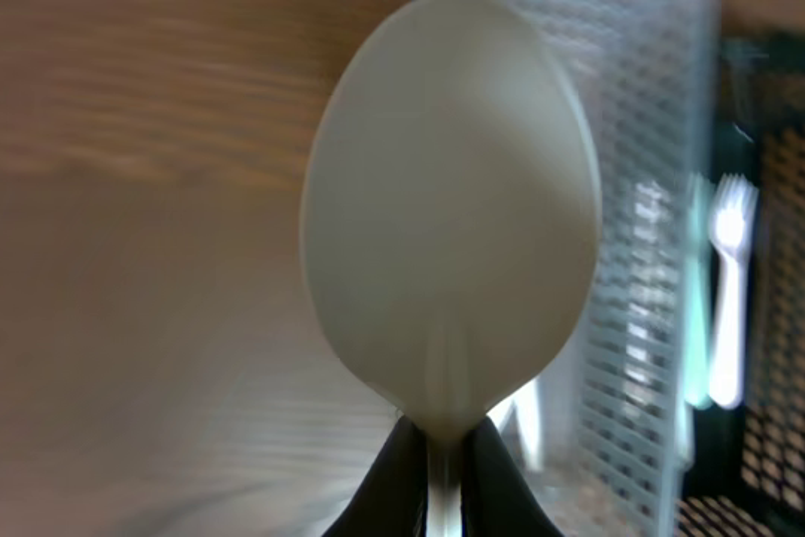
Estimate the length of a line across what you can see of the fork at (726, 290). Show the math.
Real size ~ 16.6 cm
Edge pixels: (718, 404), (736, 175)
Apparent size = sqrt((736 - 718)**2 + (404 - 175)**2) = 230 px
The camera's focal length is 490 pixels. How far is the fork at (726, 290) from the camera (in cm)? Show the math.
Distance = focal length * real size / apparent size = 490 * 16.6 / 230 = 35.4 cm
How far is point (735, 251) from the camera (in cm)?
34.3
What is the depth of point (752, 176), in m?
0.33
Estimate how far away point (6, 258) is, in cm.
26.7
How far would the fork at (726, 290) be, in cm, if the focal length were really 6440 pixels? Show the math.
Distance = focal length * real size / apparent size = 6440 * 16.6 / 230 = 464.8 cm
